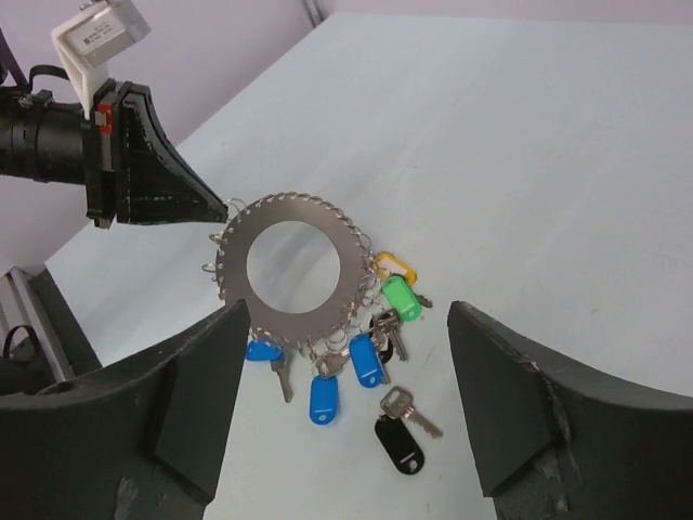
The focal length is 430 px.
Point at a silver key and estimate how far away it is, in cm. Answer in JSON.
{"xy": [397, 403], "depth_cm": 33.3}
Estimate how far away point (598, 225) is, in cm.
36.8
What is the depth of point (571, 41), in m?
0.524
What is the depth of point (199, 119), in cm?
78.2
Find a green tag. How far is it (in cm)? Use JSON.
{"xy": [397, 293], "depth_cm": 38.1}
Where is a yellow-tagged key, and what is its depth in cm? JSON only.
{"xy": [388, 264], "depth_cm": 40.6}
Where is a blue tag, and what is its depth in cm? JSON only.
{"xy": [323, 387], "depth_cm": 35.6}
